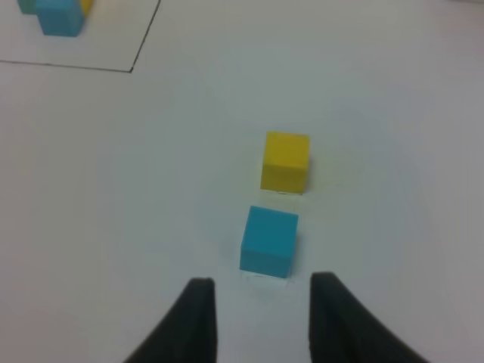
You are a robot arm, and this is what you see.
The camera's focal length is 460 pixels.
remaining end effector advance to the sky-blue block at pixel x=268, y=247?
=> 0.214 m
how far till the fingertips are even with the yellow cube at pixel x=286, y=155
=> 0.294 m
left or right of the jaws: the sky-blue block at pixel x=268, y=247
=> Right
How should I move, left or right, to get my gripper in line with the yellow cube at pixel x=286, y=155?
=> Right
